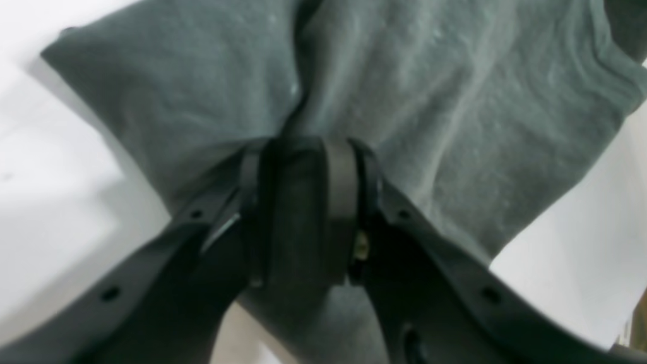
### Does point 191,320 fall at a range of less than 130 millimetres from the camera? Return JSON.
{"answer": true}

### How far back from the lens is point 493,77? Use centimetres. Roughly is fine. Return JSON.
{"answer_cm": 17}

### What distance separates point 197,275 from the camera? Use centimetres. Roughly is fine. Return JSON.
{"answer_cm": 7}

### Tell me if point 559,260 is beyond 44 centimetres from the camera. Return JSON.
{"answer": false}

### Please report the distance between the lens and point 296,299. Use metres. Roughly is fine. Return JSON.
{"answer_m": 0.11}

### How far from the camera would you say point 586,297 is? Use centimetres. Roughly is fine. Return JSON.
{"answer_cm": 20}

